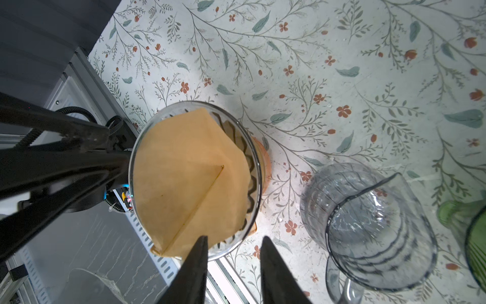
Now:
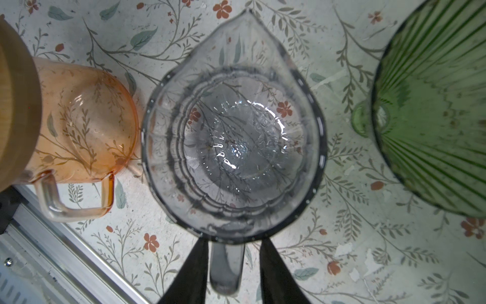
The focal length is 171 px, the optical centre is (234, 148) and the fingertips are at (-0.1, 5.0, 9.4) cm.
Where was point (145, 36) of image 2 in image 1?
[282, 116]
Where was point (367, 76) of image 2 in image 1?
[457, 184]
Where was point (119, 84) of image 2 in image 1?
[260, 145]
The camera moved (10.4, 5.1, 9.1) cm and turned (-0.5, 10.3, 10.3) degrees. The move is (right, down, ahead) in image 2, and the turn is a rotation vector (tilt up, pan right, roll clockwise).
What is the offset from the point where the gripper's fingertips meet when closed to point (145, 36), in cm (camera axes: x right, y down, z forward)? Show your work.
Match in image 1: (282, 116)
Lens distortion: small
Without the rotation = (282, 116) rotated by (0.5, -10.3, -10.3) degrees = (244, 110)
Disparity in x = 244 − 145 = 99 px
Pixels from centre = 244 − 234 = 10 px
Depth = (focal length × move right − pixels from centre × move ahead) ÷ disparity = (171 × 10.4 − 10 × 9.1) ÷ 99 = (1778.4 − 91) ÷ 99 = 1687.4 ÷ 99 = 17.0 cm
Right of the camera ≈ -8.8 cm
Down from the camera ≈ -10.4 cm
From the fingertips = (right, down, depth) − fingertips = (-8.8, -10.4, 17.0) − (-0.1, 5.0, 9.4) = (-8.7, -15.4, 7.6) cm
Between the fingers? no
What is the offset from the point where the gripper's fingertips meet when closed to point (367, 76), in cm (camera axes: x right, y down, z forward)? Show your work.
Match in image 1: (457, 184)
Lens distortion: small, but non-square pixels can throw off triangulation
Depth ≈ 14.7 cm
Right of the camera ≈ 11.5 cm
Down from the camera ≈ -5.8 cm
From the fingertips = (right, down, depth) − fingertips = (11.5, -5.8, 14.7) − (-0.1, 5.0, 9.4) = (11.6, -10.8, 5.3) cm
Between the fingers? no
